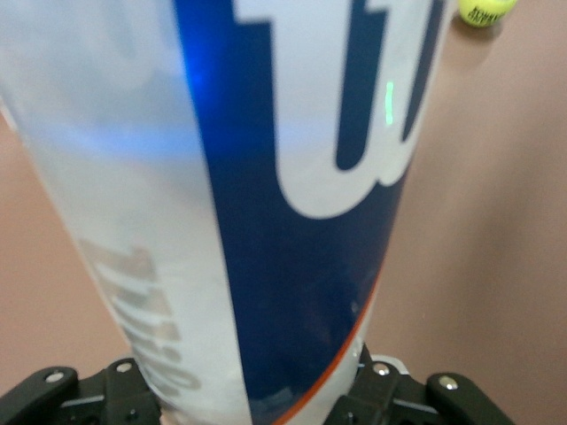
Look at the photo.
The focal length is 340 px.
The scene depth at the spot at (511, 137) is 39cm.
Of the spot at (400, 407) and the spot at (533, 48), the one with the larger depth is the spot at (533, 48).
Looking through the camera, the spot at (224, 367) is about 8cm away.
The distance separating the spot at (511, 137) and the spot at (224, 367) is roughly 44cm.
The camera's distance to the spot at (440, 259) comes out to 34cm.
Relative to the spot at (340, 321), the spot at (508, 81) is further back by 35cm.
